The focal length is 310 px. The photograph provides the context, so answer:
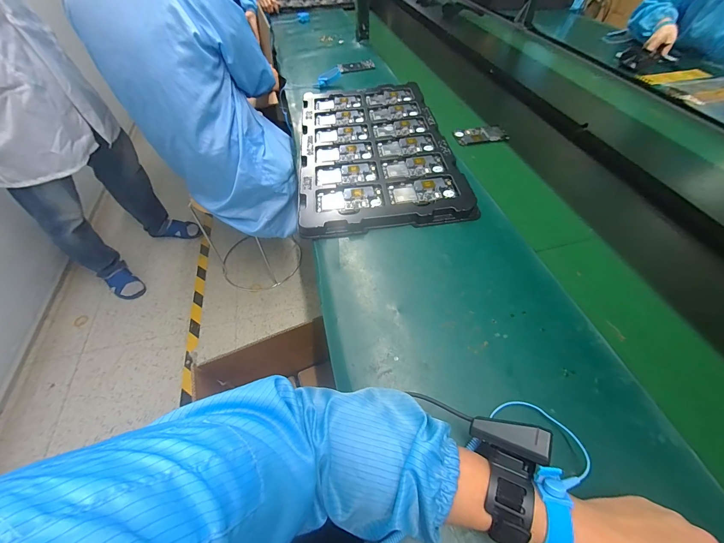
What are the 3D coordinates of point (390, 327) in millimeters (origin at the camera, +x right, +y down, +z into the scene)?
(41, 81, 443)

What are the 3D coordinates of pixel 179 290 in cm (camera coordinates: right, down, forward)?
(-80.3, 8.2, 134.5)

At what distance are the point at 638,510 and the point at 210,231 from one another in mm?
1710

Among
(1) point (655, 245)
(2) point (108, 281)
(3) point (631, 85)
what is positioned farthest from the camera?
(2) point (108, 281)

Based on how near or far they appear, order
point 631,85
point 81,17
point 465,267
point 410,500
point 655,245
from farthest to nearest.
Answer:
point 631,85 → point 81,17 → point 655,245 → point 465,267 → point 410,500

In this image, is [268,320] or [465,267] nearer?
[465,267]

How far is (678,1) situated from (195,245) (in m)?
2.036

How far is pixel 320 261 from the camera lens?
1.700 feet

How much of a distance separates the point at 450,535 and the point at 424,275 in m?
0.323

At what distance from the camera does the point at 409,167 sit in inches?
25.53

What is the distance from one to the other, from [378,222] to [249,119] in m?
0.631

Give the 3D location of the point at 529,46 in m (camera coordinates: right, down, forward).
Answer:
(0.680, -0.910, 1.240)

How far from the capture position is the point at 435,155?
0.663 meters

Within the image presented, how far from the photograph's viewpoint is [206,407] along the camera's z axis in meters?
0.263

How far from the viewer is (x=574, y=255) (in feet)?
1.647

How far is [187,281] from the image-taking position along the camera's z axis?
4.521 ft

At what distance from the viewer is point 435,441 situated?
27.4 centimetres

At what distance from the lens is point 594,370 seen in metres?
0.385

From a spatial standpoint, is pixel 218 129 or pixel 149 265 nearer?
pixel 218 129

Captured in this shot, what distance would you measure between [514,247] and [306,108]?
64.8 centimetres

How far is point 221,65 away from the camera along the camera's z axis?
81.0 cm

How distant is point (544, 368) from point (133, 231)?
180.8 cm

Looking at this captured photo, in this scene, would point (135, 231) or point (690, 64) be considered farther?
point (135, 231)
